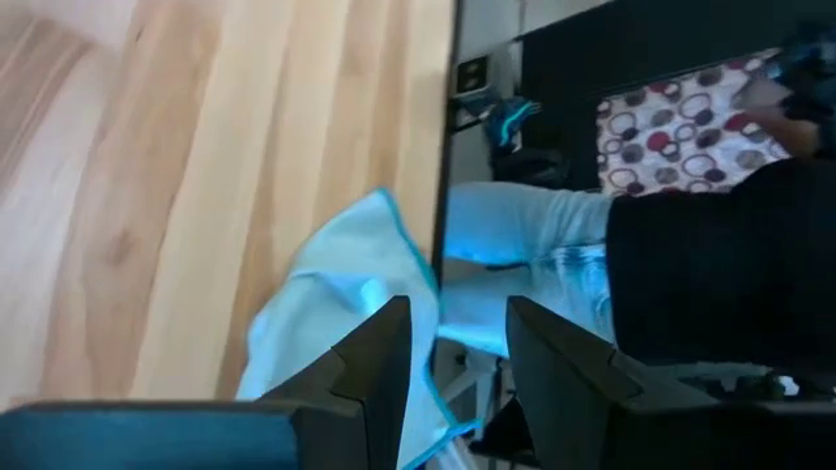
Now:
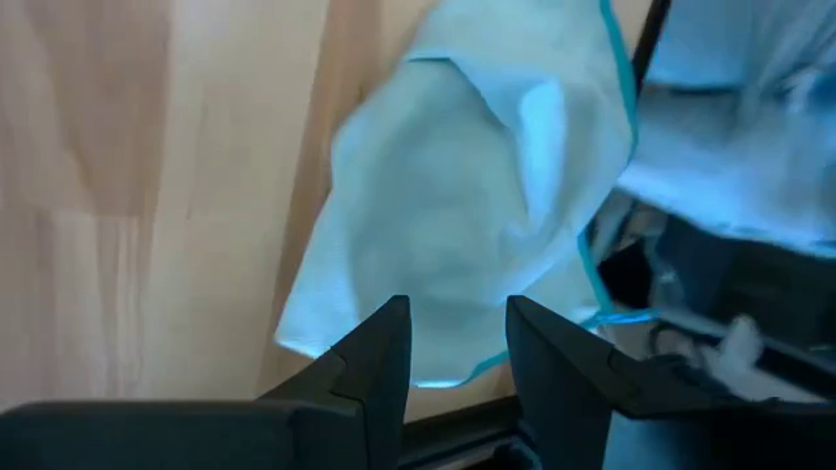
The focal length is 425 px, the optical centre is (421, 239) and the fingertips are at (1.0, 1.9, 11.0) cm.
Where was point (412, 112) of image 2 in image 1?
[297, 307]
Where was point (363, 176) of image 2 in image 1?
[271, 348]
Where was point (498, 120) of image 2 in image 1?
[350, 304]
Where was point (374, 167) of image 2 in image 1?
[276, 342]
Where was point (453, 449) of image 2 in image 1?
out of view
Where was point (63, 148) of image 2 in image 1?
[85, 355]
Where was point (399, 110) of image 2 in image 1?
[288, 307]
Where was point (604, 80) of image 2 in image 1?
[411, 272]
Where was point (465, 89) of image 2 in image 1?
[328, 289]
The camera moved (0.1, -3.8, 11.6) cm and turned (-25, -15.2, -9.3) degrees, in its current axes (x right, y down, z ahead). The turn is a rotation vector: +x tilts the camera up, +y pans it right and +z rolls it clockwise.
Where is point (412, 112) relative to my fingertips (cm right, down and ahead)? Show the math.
In image 1: (297, 307)
Lens distortion: small
Corrected for the turn = (297, 307) rotated by (25, 15.2, 9.3) degrees = (418, 107)
Disparity in x = 418 - 412 = 6 px, too small to triangulate
Depth by eye ≈ 16.0 cm
Right of the camera = (x - centre x) · depth / focal length = (412 - 421) · 16.0 / 425 = -0.3 cm
Down from the camera = (y - centre y) · depth / focal length = (112 - 239) · 16.0 / 425 = -4.8 cm
From the fingertips = (right, down, depth) - fingertips = (-0.3, -4.8, 16.0) - (1.0, 1.9, 11.0) = (-1.3, -6.7, 5.0) cm
Between the fingers? no
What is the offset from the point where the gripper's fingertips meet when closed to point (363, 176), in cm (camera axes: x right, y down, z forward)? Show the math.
In image 1: (271, 348)
Lens distortion: small
Corrected for the turn = (271, 348) rotated by (25, 15.2, 9.3) degrees = (391, 143)
Disparity in y = 143 - 176 = -33 px
Pixels from centre = 143 - 239 = -96 px
Depth = (focal length · move down - pixels from centre · move ahead) / disparity = (425 · (-3.8) - (-96) · 11.6) / (-33) = (-1615 - (-1113.6)) / (-33) = -501.4 / (-33) = 15.2 cm
Right of the camera = (x - centre x) · depth / focal length = (363 - 421) · 15.2 / 425 = -2.1 cm
Down from the camera = (y - centre y) · depth / focal length = (176 - 239) · 15.2 / 425 = -2.3 cm
From the fingertips = (right, down, depth) - fingertips = (-2.1, -2.3, 15.2) - (1.0, 1.9, 11.0) = (-3.1, -4.2, 4.2) cm
Between the fingers? no
